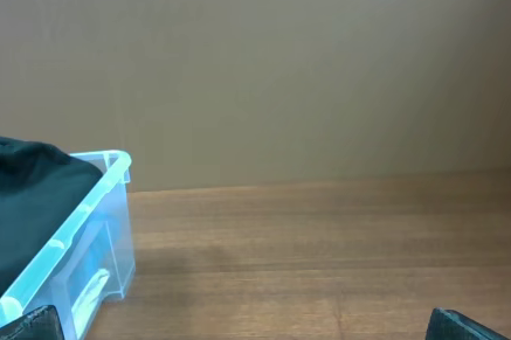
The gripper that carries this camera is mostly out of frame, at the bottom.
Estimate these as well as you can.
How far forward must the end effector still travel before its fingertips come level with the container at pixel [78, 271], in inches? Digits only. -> 6.9
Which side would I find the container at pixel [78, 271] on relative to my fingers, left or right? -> left
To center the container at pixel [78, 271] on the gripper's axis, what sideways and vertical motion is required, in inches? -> left 5.6, then down 4.6
